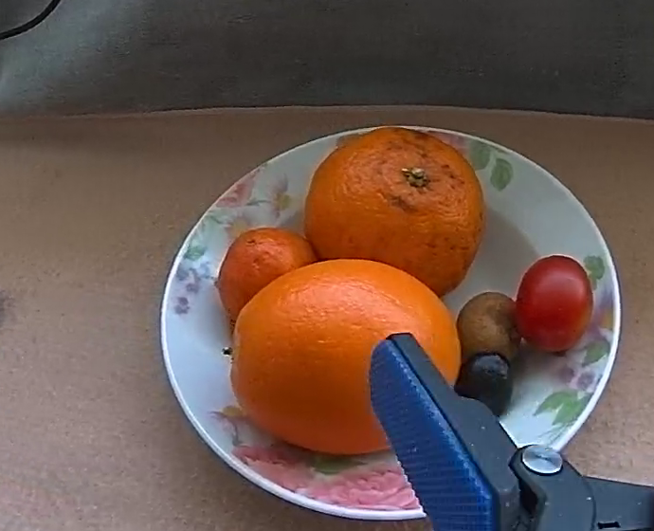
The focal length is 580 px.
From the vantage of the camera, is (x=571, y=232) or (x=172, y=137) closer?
(x=571, y=232)

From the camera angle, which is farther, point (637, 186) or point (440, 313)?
point (637, 186)

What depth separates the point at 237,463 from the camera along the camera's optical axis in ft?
0.595

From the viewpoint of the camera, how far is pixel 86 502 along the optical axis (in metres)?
0.202

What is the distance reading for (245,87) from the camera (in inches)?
12.12

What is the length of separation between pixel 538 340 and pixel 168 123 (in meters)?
0.243

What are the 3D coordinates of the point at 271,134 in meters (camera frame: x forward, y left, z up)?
(0.314, 0.030, 0.072)

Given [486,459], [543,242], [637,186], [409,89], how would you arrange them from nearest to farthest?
[486,459], [543,242], [637,186], [409,89]

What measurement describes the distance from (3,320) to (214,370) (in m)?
0.127

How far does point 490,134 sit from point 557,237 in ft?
0.273

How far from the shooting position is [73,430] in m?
0.223

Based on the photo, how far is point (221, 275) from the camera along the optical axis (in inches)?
8.94

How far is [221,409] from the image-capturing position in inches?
7.94

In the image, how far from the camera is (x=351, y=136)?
0.278 metres

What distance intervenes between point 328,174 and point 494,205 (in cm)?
8.3

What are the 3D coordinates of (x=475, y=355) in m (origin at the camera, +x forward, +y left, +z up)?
(0.201, -0.053, -0.032)

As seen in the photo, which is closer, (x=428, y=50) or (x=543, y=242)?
(x=543, y=242)

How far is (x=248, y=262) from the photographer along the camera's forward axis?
8.49 inches

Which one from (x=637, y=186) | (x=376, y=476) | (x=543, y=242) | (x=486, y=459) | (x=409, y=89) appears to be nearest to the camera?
(x=486, y=459)

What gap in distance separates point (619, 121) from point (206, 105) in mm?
239

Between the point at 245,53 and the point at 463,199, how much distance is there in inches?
5.60

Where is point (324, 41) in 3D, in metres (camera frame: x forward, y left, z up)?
(0.277, -0.002, 0.110)

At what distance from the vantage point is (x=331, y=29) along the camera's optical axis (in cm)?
27.1
